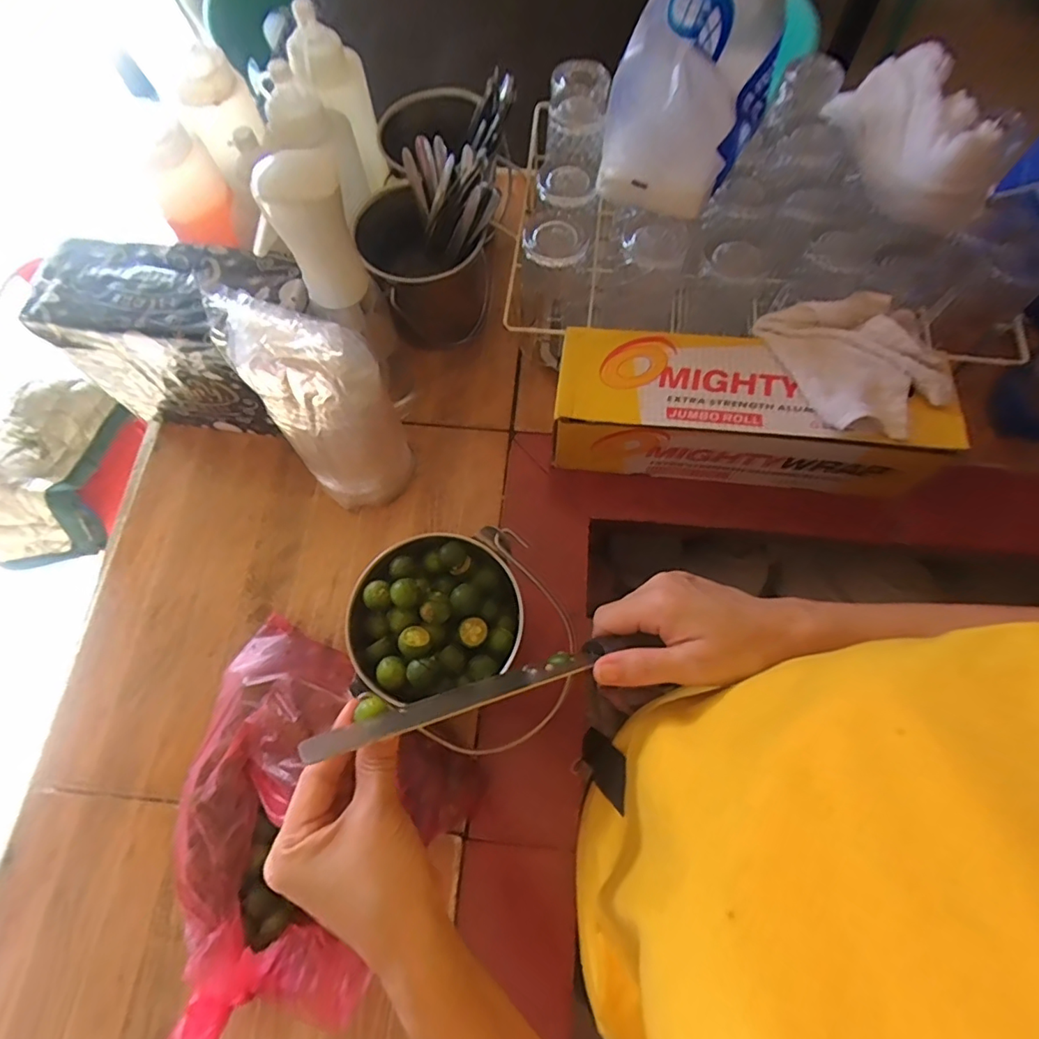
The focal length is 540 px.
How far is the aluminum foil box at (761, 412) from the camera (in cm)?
54.9
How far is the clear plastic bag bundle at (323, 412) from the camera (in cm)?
47.8
